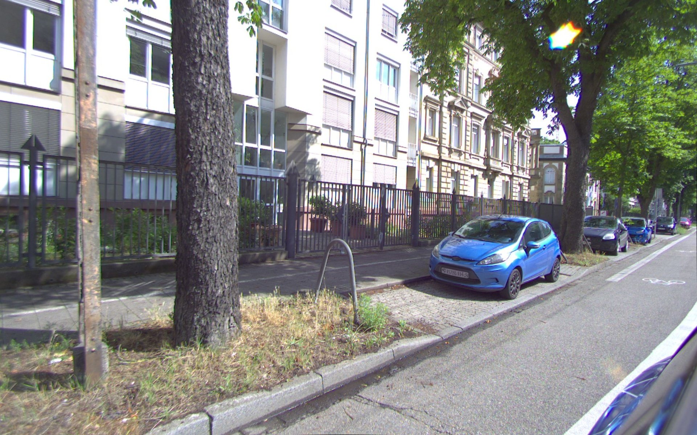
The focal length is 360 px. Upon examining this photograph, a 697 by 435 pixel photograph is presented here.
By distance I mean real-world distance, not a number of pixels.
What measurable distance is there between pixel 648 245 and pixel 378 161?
46.1ft

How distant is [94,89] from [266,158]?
16.7 meters

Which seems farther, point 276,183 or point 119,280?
point 276,183

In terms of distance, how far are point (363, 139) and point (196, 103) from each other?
1634 centimetres

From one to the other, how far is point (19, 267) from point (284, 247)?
16.5 ft

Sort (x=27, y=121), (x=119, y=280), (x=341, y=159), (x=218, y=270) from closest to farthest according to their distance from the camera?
(x=119, y=280) < (x=218, y=270) < (x=27, y=121) < (x=341, y=159)

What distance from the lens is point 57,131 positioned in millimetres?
10464

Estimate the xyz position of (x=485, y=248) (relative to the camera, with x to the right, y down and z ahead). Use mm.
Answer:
(2638, 621, 6711)

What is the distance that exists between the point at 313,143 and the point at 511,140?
2314cm

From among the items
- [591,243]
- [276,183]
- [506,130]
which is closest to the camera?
[276,183]

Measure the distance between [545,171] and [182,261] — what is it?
49.3 meters

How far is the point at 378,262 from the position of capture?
29.5ft

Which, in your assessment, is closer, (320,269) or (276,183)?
(320,269)

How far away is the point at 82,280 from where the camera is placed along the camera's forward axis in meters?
6.00

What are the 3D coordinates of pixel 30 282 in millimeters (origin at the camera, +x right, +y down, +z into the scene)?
(-4829, 1028, 5551)

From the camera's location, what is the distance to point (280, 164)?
54.5ft

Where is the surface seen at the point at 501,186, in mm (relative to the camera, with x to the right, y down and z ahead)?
(13826, -2265, 31512)

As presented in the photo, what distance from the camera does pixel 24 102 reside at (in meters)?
9.89

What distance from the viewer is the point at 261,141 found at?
19300mm

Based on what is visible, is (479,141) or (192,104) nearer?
(192,104)

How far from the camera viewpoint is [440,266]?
6.93 meters

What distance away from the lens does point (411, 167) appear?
22927 millimetres

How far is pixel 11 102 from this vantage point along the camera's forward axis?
9743mm
